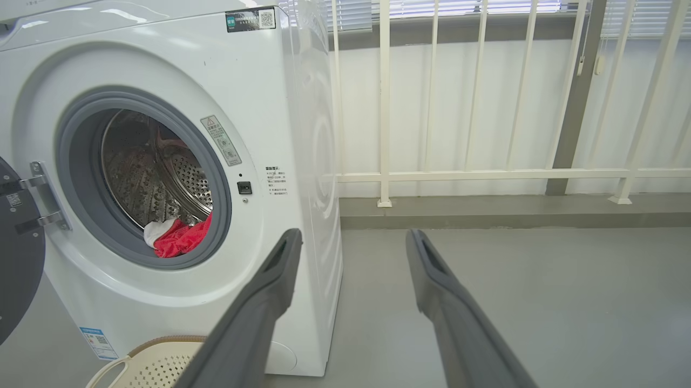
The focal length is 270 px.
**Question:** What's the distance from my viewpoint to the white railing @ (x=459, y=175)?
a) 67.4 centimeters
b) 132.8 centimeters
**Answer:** b

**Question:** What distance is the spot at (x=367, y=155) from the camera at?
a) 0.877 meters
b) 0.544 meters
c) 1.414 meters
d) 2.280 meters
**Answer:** c

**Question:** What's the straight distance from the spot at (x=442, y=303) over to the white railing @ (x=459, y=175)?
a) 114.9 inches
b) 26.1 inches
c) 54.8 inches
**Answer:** c

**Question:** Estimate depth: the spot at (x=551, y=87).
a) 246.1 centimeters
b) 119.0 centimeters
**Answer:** b

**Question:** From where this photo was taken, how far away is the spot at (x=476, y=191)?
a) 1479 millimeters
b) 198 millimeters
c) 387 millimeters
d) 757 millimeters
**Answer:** a

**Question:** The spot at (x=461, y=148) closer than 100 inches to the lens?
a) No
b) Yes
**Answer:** b

